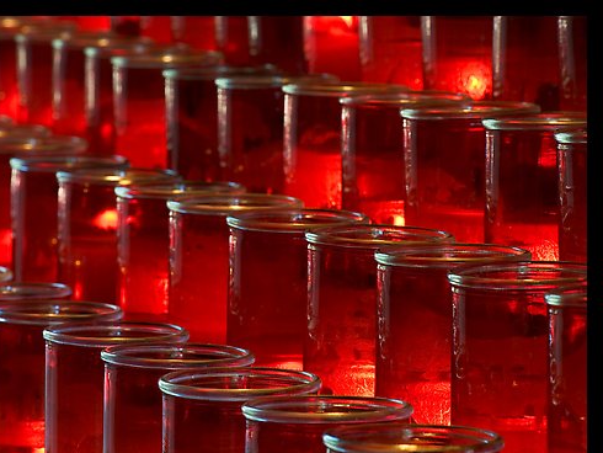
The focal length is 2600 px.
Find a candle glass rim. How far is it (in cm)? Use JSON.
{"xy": [326, 410], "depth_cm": 101.9}
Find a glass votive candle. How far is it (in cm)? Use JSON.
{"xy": [505, 347], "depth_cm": 103.6}
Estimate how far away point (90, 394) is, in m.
1.163
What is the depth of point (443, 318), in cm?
108.1
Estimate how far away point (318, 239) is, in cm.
112.6
